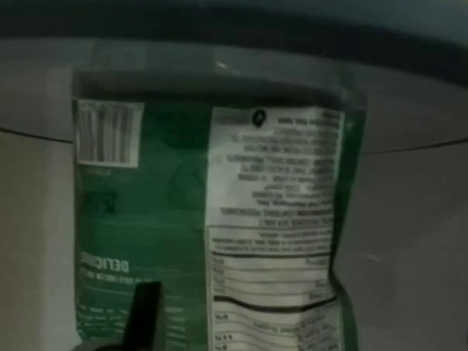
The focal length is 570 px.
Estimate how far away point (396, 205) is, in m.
0.42
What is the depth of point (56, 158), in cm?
41.4
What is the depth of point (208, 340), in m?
0.20
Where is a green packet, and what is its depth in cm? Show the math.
Pixel: (215, 184)
Opposite edges: (78, 264), (331, 264)
Size in the image = 331 - 78 = 253 px
True size: about 9.0 cm
Depth = focal length * true size / size in the image = 570 * 9.0 / 253 = 20.3 cm
